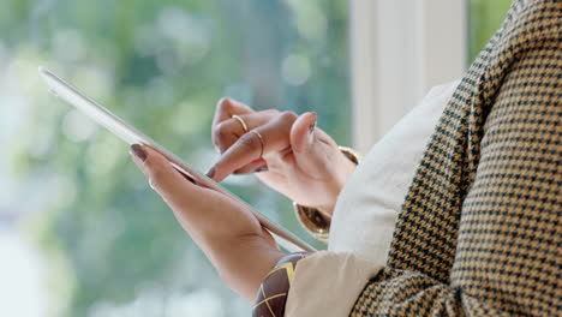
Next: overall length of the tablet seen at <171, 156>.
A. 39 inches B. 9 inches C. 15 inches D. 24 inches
B. 9 inches
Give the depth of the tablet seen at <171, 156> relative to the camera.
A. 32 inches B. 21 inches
A. 32 inches
